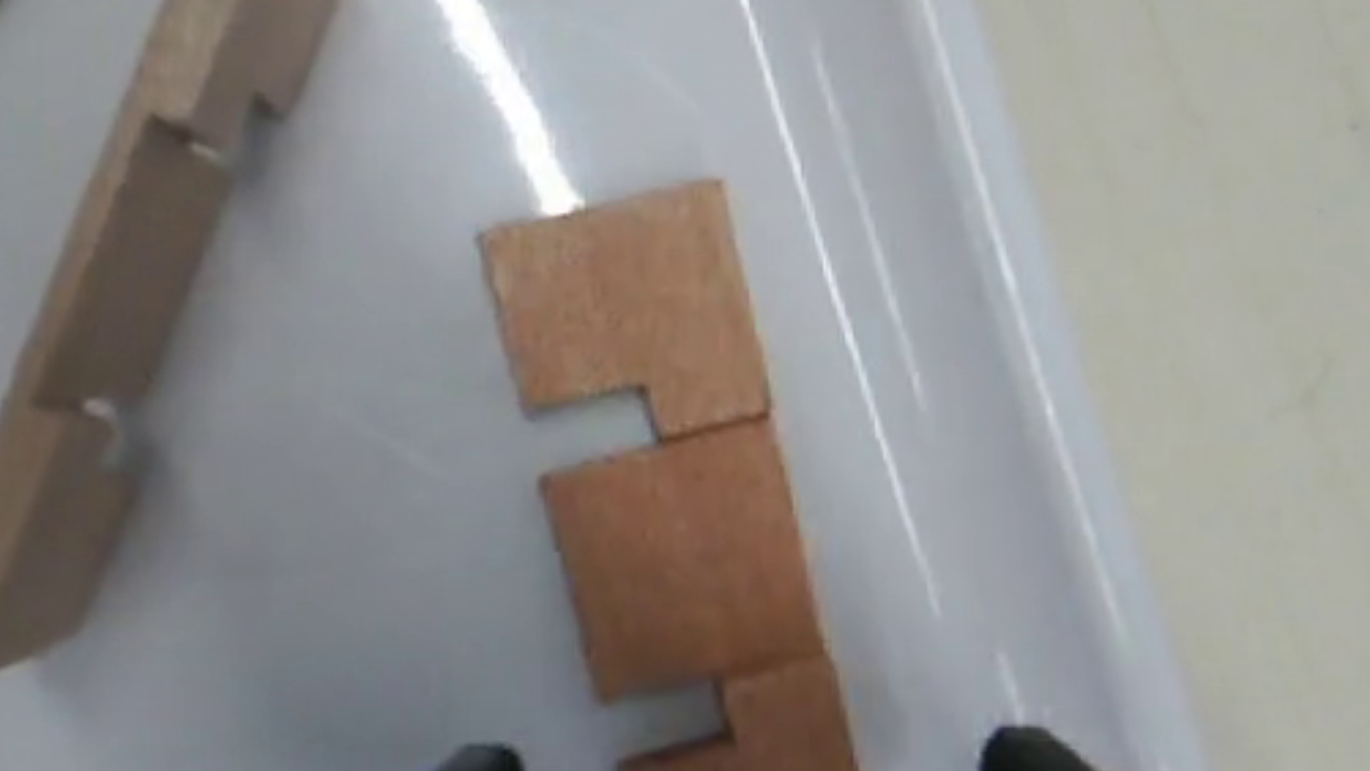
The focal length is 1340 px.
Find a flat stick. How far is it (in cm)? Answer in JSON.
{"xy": [682, 545], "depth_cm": 14.1}
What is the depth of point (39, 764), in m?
0.139
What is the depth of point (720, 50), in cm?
14.1
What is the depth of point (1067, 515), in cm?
14.6
